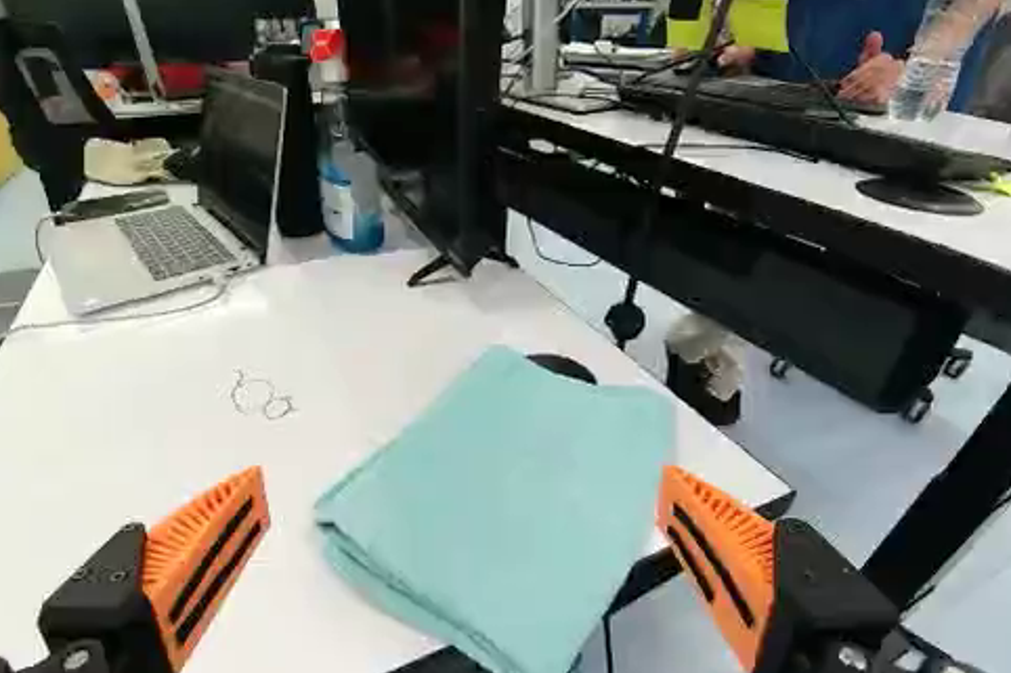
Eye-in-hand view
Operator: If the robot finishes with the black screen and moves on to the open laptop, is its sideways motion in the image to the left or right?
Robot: left
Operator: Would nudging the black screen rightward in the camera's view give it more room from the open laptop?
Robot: yes
